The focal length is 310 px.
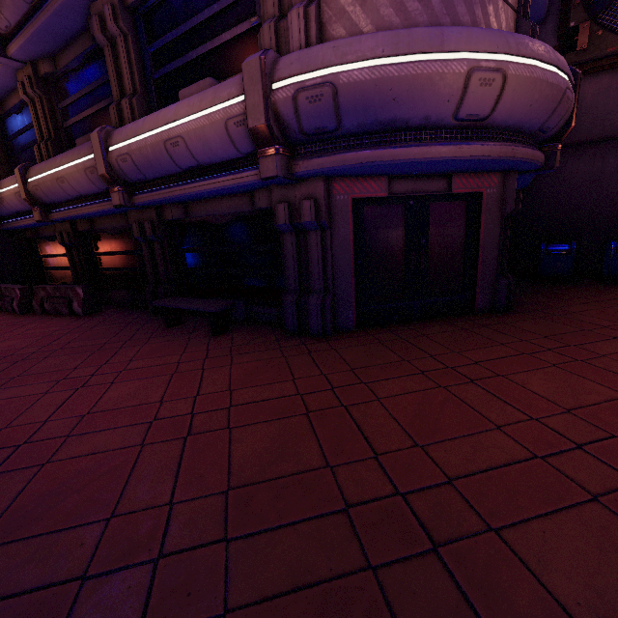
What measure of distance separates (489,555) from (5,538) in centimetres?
339

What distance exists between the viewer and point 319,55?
4309 mm

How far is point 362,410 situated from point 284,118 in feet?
14.3

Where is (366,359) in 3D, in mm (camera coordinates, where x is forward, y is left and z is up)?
(4914, -914, -806)

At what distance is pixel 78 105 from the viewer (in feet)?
31.2

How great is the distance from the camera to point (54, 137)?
33.2ft

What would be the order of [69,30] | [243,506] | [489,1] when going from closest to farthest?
[243,506]
[489,1]
[69,30]

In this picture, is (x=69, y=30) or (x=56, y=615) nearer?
(x=56, y=615)

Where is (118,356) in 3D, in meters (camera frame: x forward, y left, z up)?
(5.79, 3.57, -0.90)

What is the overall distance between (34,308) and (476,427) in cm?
1297

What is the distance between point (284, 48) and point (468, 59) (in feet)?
9.63

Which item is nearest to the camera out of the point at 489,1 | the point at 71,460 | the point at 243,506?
the point at 243,506

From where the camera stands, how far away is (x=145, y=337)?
685 cm

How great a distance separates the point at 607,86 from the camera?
894cm

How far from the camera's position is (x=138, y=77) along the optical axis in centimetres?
742

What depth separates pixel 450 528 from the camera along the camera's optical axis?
2.12 m

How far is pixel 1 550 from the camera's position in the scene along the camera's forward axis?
7.16 feet

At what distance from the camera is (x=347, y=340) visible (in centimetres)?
582

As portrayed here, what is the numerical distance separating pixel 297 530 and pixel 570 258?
445 inches

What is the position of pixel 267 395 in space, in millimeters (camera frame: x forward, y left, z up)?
(4035, 536, -1129)

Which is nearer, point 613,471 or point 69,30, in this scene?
point 613,471

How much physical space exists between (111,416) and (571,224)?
13297 mm

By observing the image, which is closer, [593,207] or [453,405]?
[453,405]
